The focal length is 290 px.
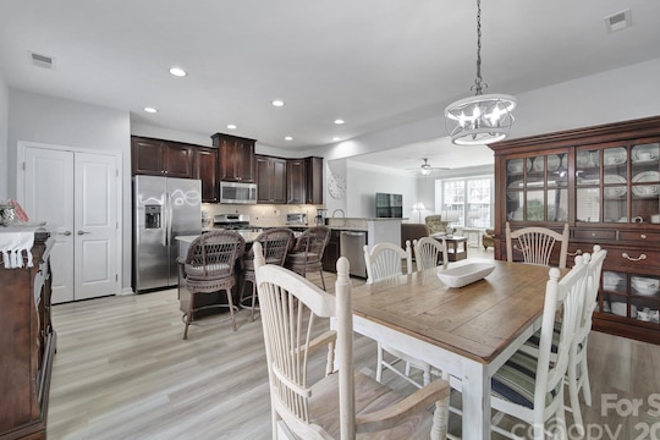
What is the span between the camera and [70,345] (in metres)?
2.68

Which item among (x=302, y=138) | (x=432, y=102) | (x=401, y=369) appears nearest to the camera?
(x=401, y=369)

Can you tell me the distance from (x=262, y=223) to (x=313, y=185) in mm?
1366

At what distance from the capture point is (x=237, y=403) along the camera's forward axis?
74.0 inches

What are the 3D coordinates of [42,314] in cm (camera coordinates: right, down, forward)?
(-183, 59, 195)

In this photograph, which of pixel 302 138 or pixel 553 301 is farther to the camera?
pixel 302 138

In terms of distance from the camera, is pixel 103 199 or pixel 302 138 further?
pixel 302 138

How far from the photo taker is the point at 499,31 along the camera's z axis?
2.17 metres

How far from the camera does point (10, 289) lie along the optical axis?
1.42 meters

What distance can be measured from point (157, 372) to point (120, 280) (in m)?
2.56

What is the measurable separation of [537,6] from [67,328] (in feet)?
16.0

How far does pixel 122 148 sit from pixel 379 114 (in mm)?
3640

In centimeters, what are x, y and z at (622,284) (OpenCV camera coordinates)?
(267, 57, 265)

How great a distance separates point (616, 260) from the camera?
2.64 m

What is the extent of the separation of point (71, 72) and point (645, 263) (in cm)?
568

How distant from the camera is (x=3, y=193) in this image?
10.5ft

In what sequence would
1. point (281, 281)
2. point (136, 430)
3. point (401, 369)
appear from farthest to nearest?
point (401, 369) > point (136, 430) > point (281, 281)

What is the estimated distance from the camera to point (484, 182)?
9.32 meters

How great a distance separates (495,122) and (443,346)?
5.68 feet

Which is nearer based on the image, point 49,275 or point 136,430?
point 136,430

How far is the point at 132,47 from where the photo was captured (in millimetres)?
2464

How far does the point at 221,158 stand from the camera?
5.26m

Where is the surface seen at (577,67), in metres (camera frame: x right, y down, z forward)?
(2.42, -1.49, 2.73)
